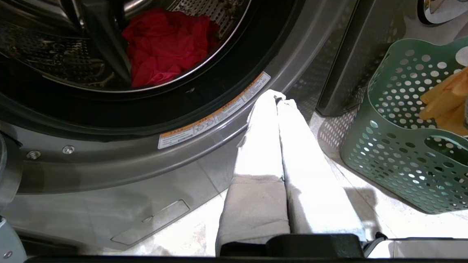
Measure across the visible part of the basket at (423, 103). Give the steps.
True size ≈ 44.8 cm
Opposite edges: (421, 40), (428, 213)
Size in the image = √((428 − 421)² + (213 − 40)²) = 173 px
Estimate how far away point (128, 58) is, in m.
0.628
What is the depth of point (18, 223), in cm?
36.5
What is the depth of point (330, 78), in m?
0.731
